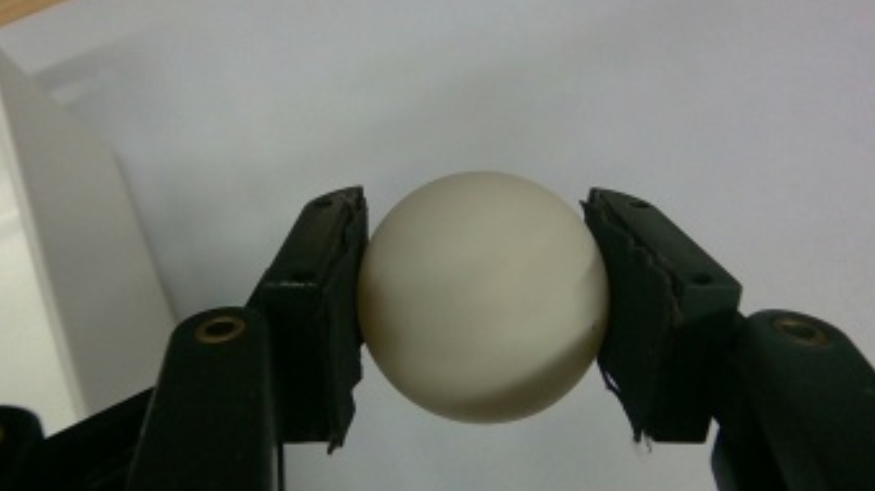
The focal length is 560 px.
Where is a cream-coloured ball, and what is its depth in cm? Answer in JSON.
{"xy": [481, 276], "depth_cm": 8.7}
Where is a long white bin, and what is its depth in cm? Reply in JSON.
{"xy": [24, 320], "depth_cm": 23.7}
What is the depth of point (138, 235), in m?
0.239
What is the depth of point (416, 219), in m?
0.094
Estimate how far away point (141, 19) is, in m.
0.280
